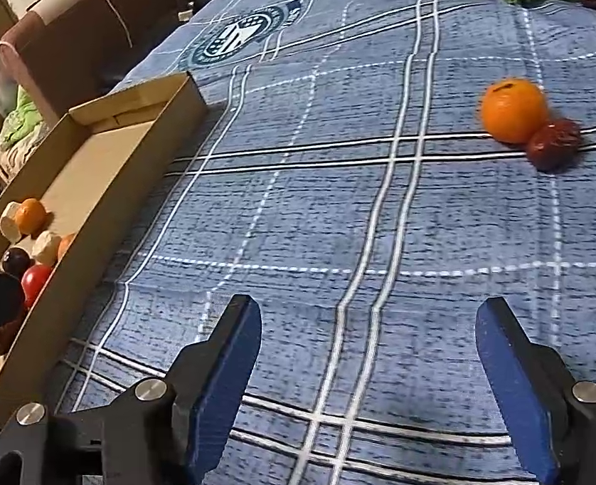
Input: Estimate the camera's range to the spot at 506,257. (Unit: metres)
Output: It's about 0.16 metres away.
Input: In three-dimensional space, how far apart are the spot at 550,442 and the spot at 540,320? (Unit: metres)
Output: It comes to 0.09 metres.
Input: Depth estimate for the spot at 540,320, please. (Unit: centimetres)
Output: It's about 14 centimetres away.
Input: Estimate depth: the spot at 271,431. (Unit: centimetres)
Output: Estimated at 16 centimetres.
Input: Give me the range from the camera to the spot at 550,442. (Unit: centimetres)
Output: Somewhere near 6 centimetres.
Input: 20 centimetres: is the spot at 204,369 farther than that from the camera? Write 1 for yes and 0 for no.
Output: 0
